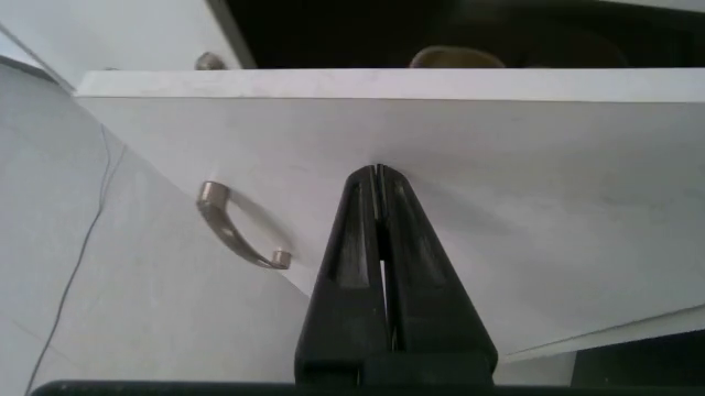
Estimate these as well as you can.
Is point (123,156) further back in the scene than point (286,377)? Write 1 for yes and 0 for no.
1

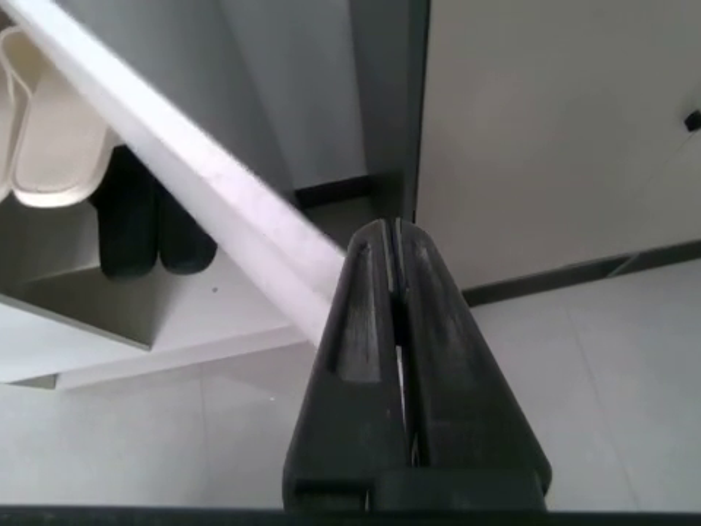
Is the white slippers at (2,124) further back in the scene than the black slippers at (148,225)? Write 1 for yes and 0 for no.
0

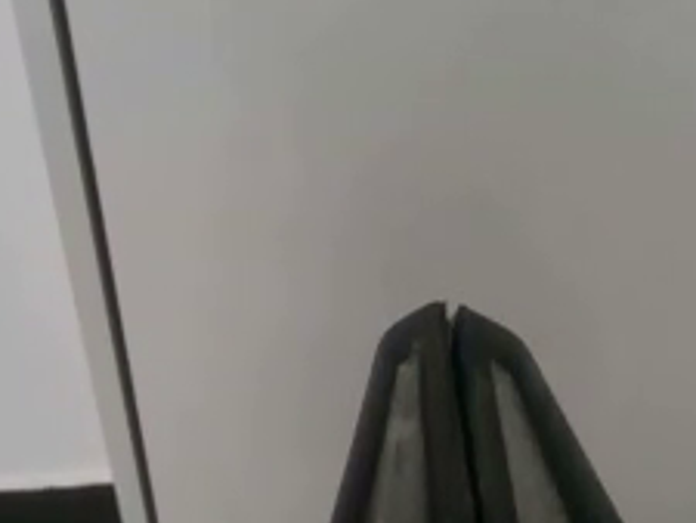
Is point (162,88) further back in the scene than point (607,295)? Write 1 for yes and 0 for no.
0

